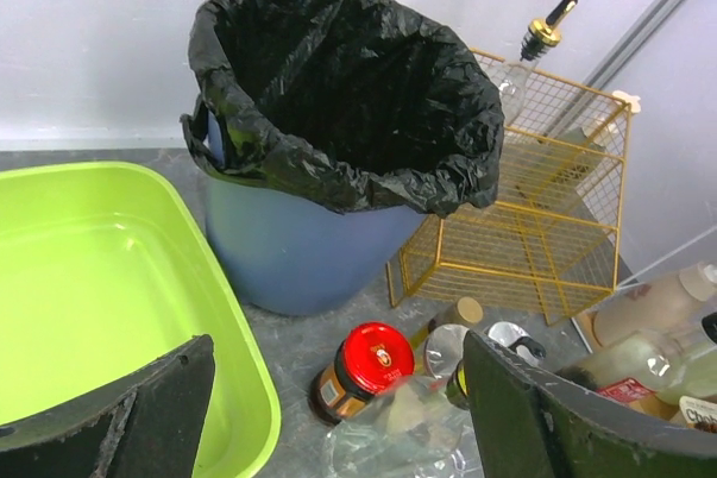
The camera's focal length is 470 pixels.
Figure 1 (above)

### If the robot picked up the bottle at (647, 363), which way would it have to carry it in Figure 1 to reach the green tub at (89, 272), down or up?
Up.

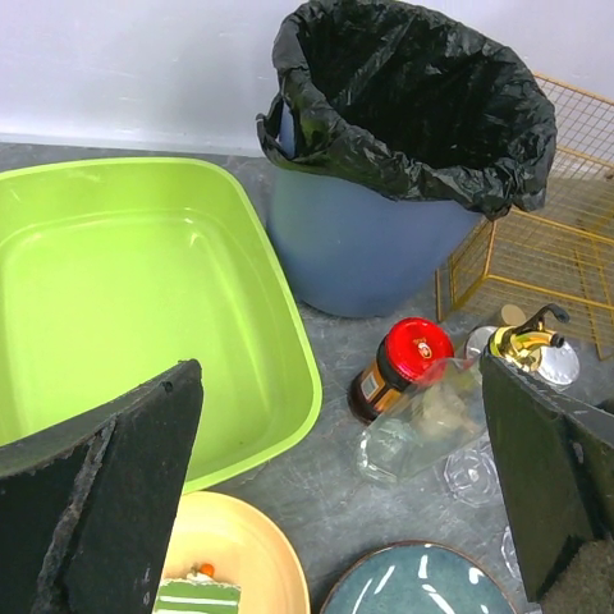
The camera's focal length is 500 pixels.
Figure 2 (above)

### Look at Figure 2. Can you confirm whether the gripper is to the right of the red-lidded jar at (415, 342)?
No.

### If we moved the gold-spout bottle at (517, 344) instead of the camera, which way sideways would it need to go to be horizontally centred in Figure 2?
Left.

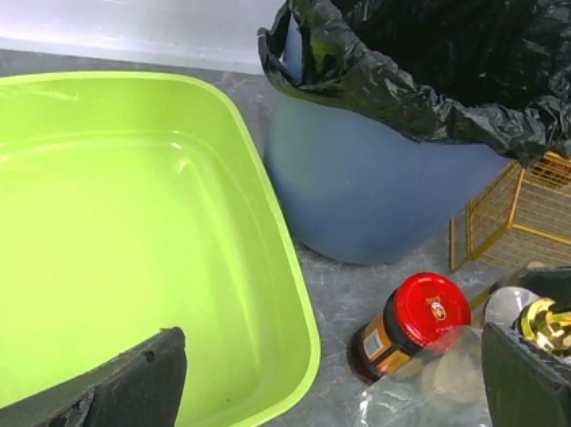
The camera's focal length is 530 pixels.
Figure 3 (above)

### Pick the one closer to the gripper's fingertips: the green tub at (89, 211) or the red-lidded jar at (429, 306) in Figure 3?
The red-lidded jar.

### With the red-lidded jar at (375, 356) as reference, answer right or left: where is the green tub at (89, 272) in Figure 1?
Left.

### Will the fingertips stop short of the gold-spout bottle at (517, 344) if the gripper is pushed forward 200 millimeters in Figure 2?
No.

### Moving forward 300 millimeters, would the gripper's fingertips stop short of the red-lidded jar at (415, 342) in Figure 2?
No.

